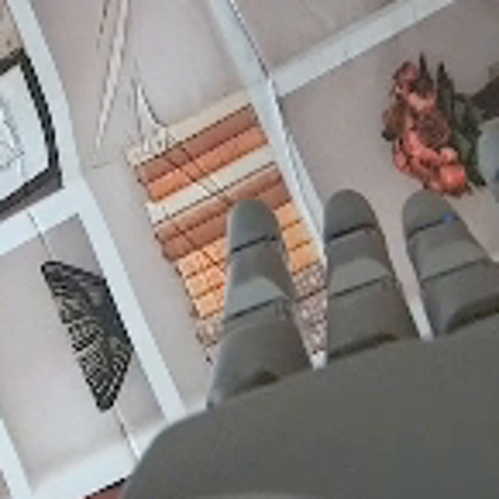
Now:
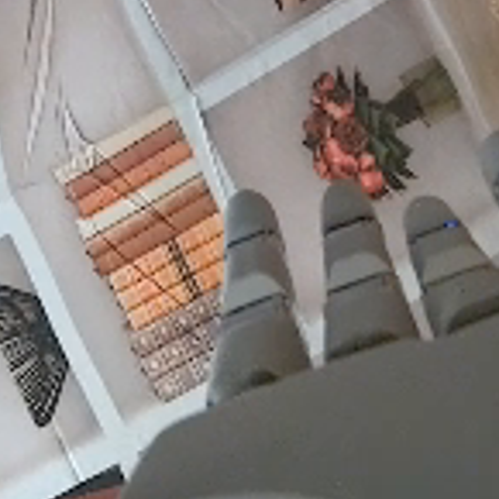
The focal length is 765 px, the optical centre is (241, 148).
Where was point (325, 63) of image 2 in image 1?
[408, 52]
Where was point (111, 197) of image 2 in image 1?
[183, 182]
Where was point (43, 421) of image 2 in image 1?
[105, 404]
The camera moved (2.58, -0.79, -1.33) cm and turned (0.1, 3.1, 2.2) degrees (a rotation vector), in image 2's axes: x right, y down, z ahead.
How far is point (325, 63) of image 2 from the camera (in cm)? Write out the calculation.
Same point in image 1: (408, 52)
Lens distortion: small, but non-square pixels can throw off triangulation
Depth: about 57.0 cm
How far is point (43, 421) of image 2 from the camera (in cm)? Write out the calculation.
Same point in image 1: (105, 404)
Lens distortion: small, but non-square pixels can throw off triangulation
Depth: about 59.3 cm
